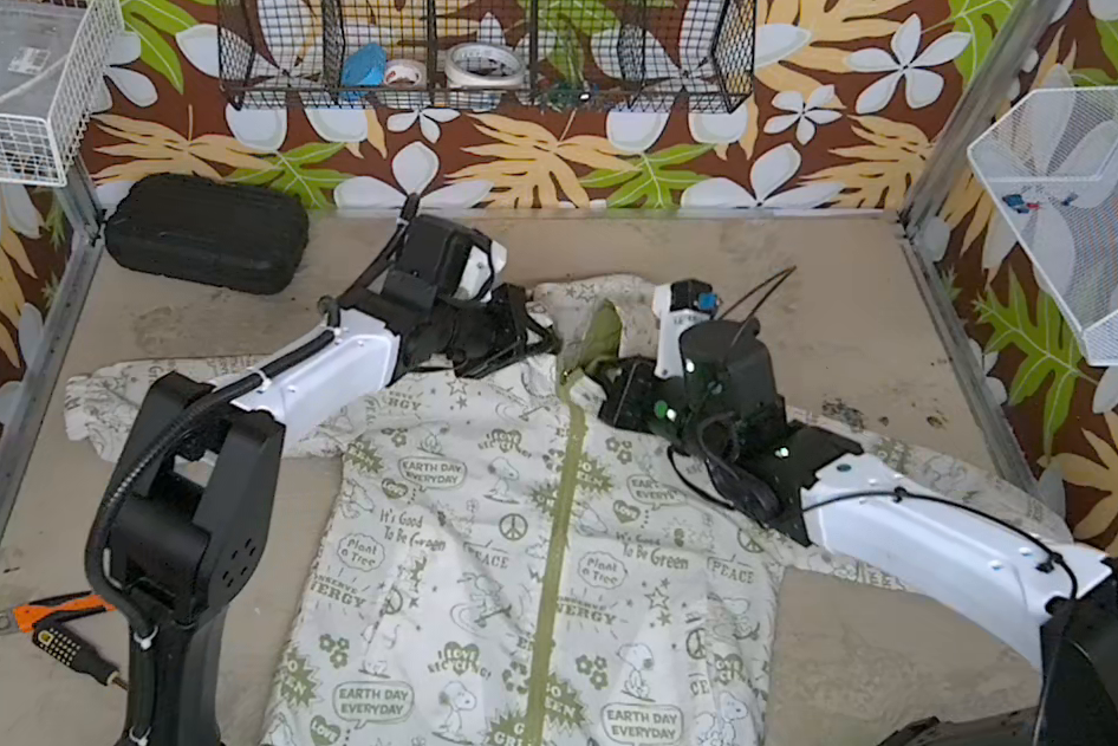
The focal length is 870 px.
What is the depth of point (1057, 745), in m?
0.468
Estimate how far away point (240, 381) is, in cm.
57.8
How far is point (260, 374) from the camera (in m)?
0.574
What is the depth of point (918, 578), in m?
0.548
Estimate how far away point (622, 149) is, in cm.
119.6
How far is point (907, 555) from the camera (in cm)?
54.9
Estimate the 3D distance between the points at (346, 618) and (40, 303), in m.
0.614
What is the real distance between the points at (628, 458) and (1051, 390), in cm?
49.3
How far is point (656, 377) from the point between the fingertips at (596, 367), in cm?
10.3
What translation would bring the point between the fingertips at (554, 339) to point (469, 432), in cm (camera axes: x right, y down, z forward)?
-9.0, 10.9, 6.7
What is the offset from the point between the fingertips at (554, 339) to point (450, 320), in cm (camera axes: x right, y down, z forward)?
-11.1, -2.3, -11.5
